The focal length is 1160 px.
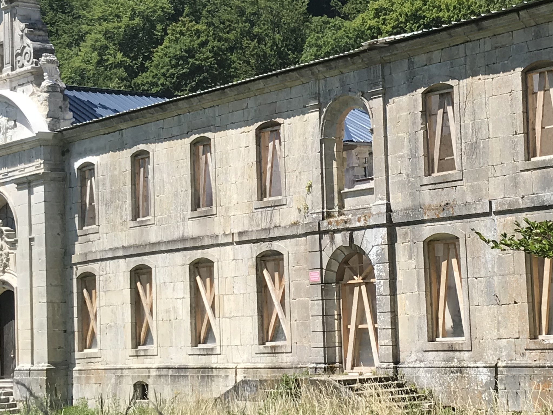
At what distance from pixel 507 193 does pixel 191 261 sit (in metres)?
9.41

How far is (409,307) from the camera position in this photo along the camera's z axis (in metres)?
21.9

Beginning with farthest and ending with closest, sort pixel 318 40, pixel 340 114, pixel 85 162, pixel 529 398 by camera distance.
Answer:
pixel 318 40
pixel 85 162
pixel 340 114
pixel 529 398

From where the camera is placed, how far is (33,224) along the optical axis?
31.7m

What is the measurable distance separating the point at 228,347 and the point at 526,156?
9.08 meters

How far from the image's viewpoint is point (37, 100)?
32025 millimetres

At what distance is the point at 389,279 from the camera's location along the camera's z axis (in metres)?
22.2

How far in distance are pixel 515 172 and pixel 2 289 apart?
1818 cm

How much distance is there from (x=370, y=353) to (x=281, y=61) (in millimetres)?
38570

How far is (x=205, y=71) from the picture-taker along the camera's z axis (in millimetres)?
60478

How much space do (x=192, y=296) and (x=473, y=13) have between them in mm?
28717

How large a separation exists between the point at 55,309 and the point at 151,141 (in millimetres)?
5688

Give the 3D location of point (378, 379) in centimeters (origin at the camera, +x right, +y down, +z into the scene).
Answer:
(192, 323, 2170)

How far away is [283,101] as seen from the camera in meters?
24.9

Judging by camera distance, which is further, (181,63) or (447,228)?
(181,63)

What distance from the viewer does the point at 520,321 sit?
19916 mm

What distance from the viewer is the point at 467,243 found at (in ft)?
68.6

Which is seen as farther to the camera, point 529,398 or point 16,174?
point 16,174

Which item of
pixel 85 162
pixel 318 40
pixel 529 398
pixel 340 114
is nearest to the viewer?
pixel 529 398

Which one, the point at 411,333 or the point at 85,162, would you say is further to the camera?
the point at 85,162

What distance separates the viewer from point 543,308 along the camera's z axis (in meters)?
19.7

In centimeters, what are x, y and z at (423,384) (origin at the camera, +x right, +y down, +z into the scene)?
(274, 330, 2147)

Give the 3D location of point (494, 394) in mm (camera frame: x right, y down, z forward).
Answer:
(3571, 3068, 18818)
